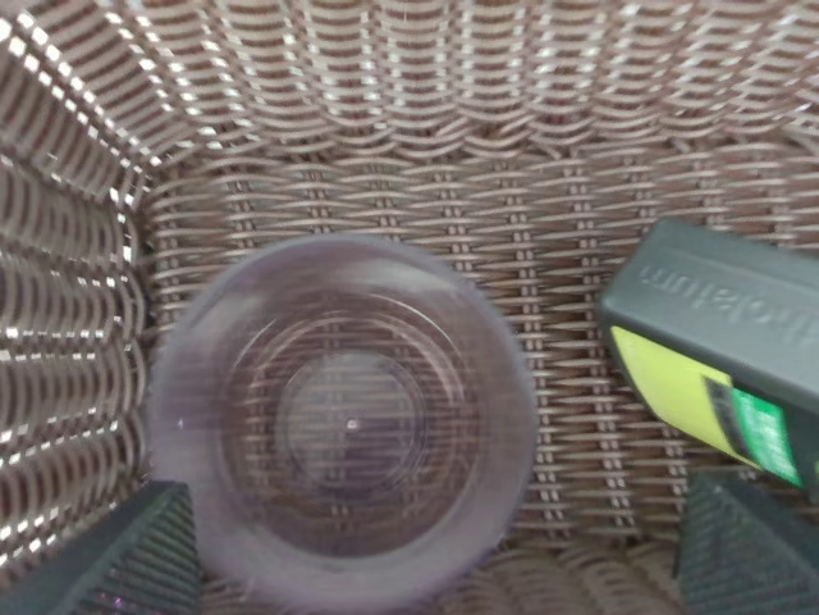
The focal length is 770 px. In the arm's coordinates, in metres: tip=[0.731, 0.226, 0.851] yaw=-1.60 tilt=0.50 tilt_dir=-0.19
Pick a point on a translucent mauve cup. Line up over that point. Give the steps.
Translucent mauve cup: pixel (339, 418)
Spot straight below the gripper: (394, 445)
Gap right in the picture ≈ -0.016 m
Gap up in the picture ≈ 0.008 m
Picture right, in the arm's axes = (cos(yaw), sin(yaw)) = (cos(-1.60), sin(-1.60)) = (-0.029, -1.000)
Picture up, in the arm's axes = (-sin(yaw), cos(yaw)) = (1.000, -0.029)
Move = gap right · picture right + gap up · picture up = -0.016 · (-0.029, -1.000) + 0.008 · (1.000, -0.029) = (0.008, 0.016) m
New position = tip + move = (0.731, 0.226) + (0.008, 0.016) = (0.739, 0.242) m
Distance to move = √(0.008² + 0.016²) = 0.018 m
Lined up before moving (within 0.02 m)? 0.018 < 0.02, so yes
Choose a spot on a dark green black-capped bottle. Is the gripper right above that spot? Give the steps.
Dark green black-capped bottle: pixel (710, 354)
Spot straight below the gripper: (394, 445)
Gap right in the picture ≈ 0.073 m
Gap up in the picture ≈ 0.024 m
Picture right, in the arm's axes = (cos(yaw), sin(yaw)) = (cos(-1.60), sin(-1.60)) = (-0.029, -1.000)
Picture up, in the arm's axes = (-sin(yaw), cos(yaw)) = (1.000, -0.029)
Move = gap right · picture right + gap up · picture up = 0.073 · (-0.029, -1.000) + 0.024 · (1.000, -0.029) = (0.022, -0.074) m
New position = tip + move = (0.731, 0.226) + (0.022, -0.074) = (0.753, 0.152) m
Distance to move = √(0.022² + (-0.074)²) = 0.077 m
Lined up (within 0.02 m)? 0.077 ≥ 0.02, so no
